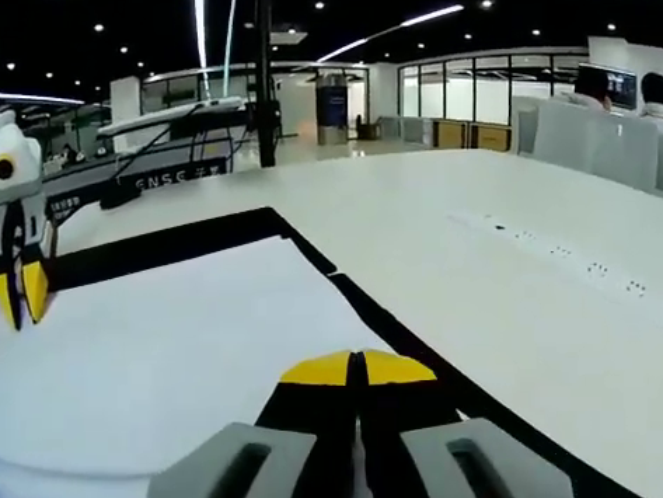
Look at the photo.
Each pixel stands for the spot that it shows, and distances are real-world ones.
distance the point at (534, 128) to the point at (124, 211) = 1.13m.
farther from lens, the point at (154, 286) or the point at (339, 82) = The point at (339, 82).
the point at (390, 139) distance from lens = 5.26m.
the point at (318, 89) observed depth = 4.74m.
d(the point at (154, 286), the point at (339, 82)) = 5.42m.
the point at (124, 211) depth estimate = 0.40m.
